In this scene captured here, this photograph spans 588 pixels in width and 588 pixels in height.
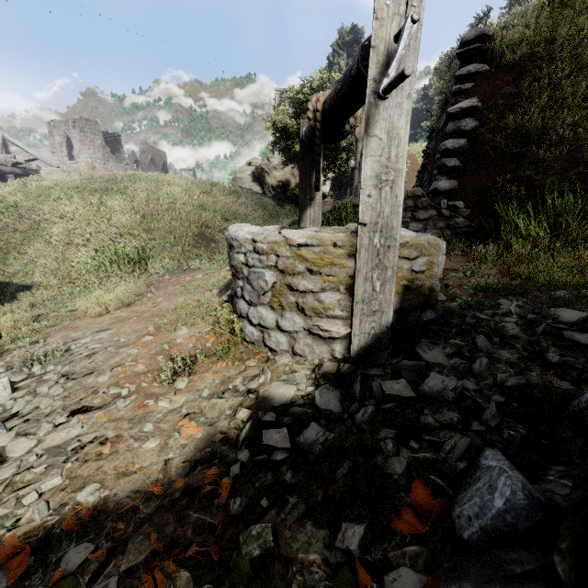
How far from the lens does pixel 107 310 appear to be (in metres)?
4.13

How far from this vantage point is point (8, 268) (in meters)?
8.07

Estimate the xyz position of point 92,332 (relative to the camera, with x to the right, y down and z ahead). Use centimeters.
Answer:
(-241, 46, 352)

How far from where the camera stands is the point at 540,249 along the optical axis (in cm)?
344

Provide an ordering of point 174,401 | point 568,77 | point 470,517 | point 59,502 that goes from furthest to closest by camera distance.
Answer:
point 568,77 → point 174,401 → point 59,502 → point 470,517

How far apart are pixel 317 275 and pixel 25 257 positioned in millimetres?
9804

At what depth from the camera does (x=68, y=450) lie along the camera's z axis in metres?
1.71

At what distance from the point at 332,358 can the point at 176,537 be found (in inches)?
51.9

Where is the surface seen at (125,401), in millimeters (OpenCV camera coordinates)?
(-1158, 735, 2020)

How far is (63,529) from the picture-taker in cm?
128

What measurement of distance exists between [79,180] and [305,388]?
10584mm

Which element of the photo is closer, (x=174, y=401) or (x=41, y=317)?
(x=174, y=401)

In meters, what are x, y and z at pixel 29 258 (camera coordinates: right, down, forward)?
(-7.19, -0.96, 8.01)

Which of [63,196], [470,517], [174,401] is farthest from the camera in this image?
[63,196]

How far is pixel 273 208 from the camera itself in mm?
13273

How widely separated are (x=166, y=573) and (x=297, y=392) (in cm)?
100

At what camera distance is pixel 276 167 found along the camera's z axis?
25203 millimetres

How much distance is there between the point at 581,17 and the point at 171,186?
9.94 meters

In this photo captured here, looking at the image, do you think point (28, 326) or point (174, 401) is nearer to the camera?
point (174, 401)

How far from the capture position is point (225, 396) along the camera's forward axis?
193 centimetres

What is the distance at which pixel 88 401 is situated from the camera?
2.15 metres

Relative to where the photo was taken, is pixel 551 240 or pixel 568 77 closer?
pixel 551 240

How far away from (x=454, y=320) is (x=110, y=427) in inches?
101
